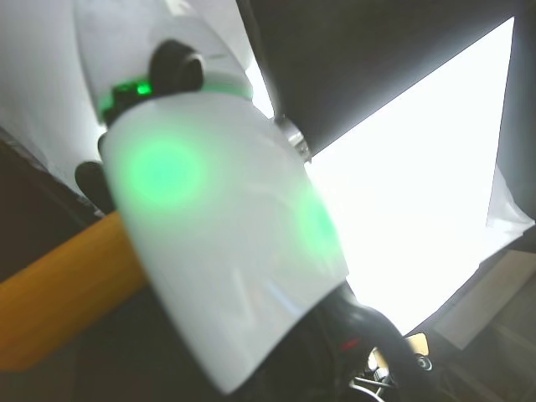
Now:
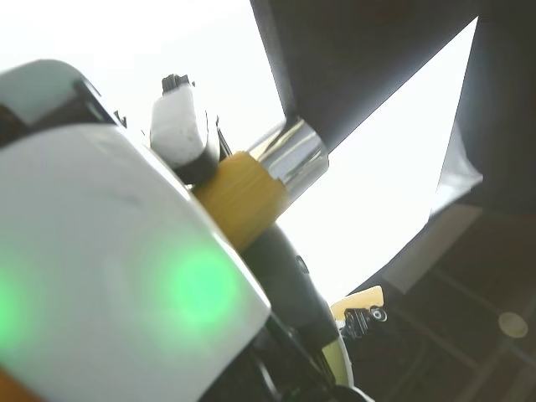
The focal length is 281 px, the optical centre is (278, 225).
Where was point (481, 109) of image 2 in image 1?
[524, 155]
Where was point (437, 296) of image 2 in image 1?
[502, 355]
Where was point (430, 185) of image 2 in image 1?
[475, 231]
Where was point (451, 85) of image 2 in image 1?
[487, 136]
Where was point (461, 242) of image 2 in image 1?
[525, 293]
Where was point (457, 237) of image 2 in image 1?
[520, 287]
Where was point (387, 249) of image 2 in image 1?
[434, 297]
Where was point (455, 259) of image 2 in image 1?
[520, 312]
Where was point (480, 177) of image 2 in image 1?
[532, 223]
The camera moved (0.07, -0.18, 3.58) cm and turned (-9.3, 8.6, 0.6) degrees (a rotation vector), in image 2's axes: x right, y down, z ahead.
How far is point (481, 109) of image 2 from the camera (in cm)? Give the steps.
In image 1: (524, 155)
Lens distortion: too large to triangulate
Depth ≈ 53.8 cm
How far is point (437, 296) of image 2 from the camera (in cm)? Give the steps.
In image 1: (502, 355)
Lens distortion: too large to triangulate
Depth ≈ 221.0 cm
